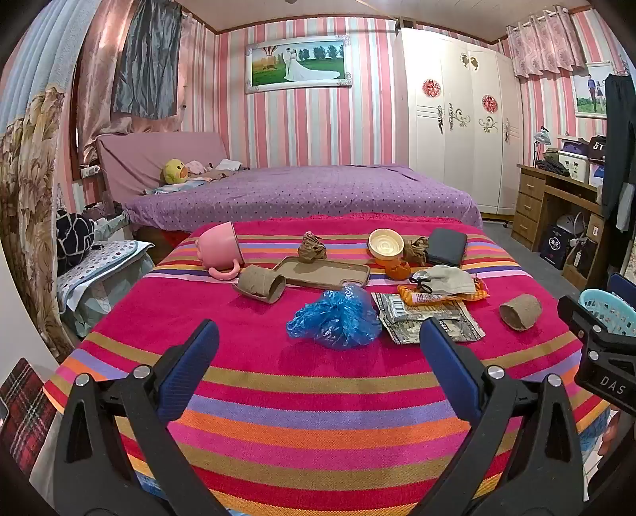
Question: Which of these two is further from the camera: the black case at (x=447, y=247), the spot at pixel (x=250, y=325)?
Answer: the black case at (x=447, y=247)

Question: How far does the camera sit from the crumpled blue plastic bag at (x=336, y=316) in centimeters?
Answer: 23.8cm

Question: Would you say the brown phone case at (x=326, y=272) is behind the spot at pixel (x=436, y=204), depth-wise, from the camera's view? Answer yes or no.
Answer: no

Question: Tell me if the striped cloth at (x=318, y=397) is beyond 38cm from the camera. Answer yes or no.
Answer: no

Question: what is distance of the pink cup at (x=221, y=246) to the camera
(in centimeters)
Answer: 37.4cm

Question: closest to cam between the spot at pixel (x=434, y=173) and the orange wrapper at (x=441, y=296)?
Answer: the orange wrapper at (x=441, y=296)

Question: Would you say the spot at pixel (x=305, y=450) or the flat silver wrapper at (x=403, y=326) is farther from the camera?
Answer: the flat silver wrapper at (x=403, y=326)

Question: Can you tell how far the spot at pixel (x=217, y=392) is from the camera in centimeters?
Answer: 18.6cm

